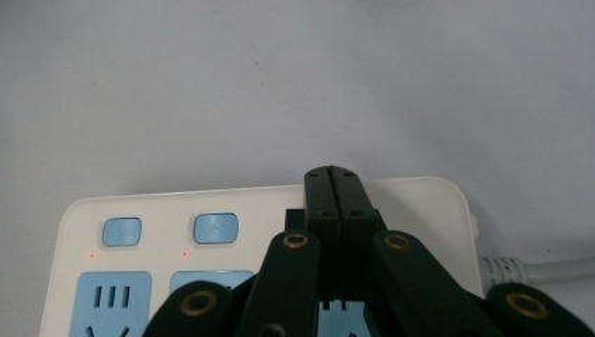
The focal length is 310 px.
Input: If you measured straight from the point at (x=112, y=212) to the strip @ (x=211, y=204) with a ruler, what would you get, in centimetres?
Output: 4.5 cm
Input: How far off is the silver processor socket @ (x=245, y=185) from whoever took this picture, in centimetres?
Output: This image doesn't seem to have a silver processor socket in it.
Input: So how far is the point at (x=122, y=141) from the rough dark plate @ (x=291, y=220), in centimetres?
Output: I don't see the rough dark plate anywhere in the frame.
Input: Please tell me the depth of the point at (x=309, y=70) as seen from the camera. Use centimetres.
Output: 15.9 cm
